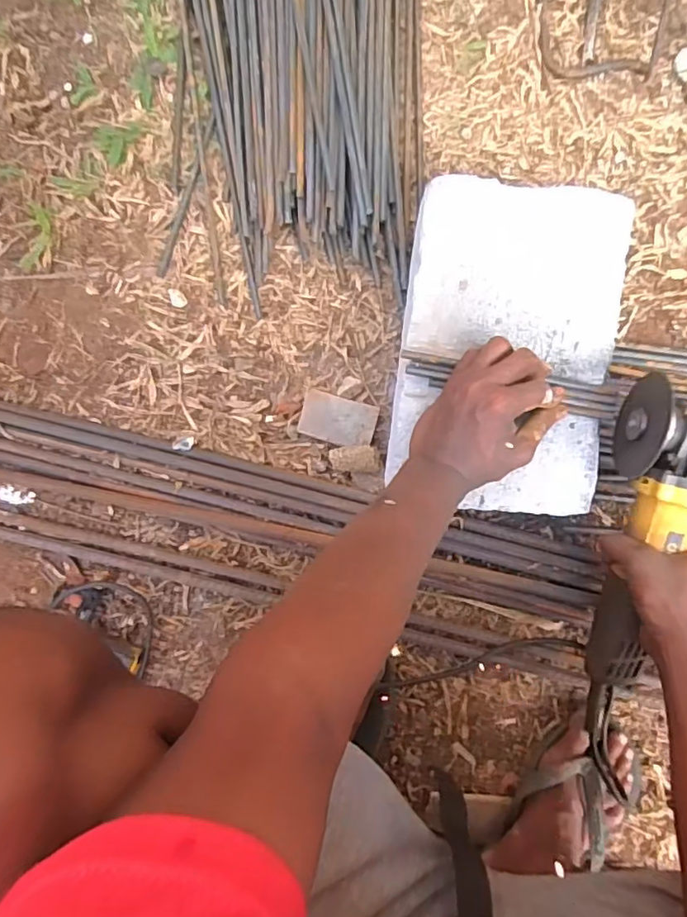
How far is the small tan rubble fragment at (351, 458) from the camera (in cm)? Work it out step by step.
Endpoints: (327, 459), (381, 459)
Physical size ≈ 5.8 cm
Apparent size = 381 - 327 = 54 px
Focal length ≈ 560 px
Distance = focal length * physical size / apparent size = 560 * 5.8 / 54 = 60.1 cm
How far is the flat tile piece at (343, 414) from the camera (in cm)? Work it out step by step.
Endpoints: (301, 409), (375, 430)
Physical size ≈ 8.5 cm
Apparent size = sqrt((375 - 301)^2 + (430 - 409)^2) = 77 px
Distance = focal length * physical size / apparent size = 560 * 8.5 / 77 = 61.8 cm
